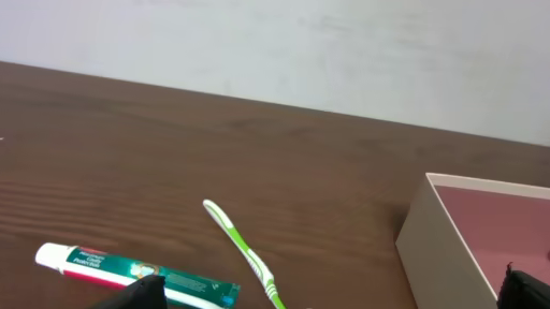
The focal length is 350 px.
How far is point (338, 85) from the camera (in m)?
0.600
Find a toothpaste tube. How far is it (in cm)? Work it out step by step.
Location: (99, 267)
Endpoints: (39, 248), (233, 302)
Size in pixels = sqrt((233 - 39)^2 + (302 - 248)^2) = 201 px
True size ≈ 14.8 cm
Distance = focal length * true size / size in pixels = 350 * 14.8 / 201 = 25.8 cm
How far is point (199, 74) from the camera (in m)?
0.566
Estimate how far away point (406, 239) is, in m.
0.344
